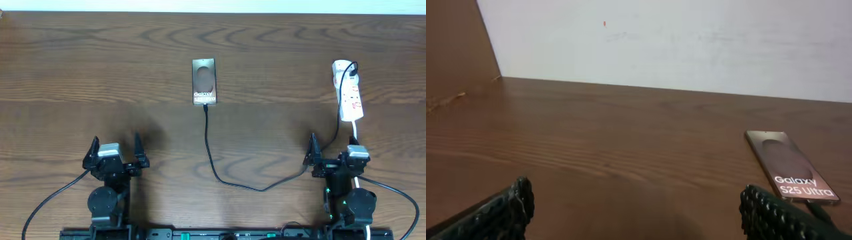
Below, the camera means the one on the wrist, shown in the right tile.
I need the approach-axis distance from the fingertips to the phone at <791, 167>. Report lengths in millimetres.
About 199 millimetres

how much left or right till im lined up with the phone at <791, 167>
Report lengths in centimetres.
Right: 23.8 centimetres

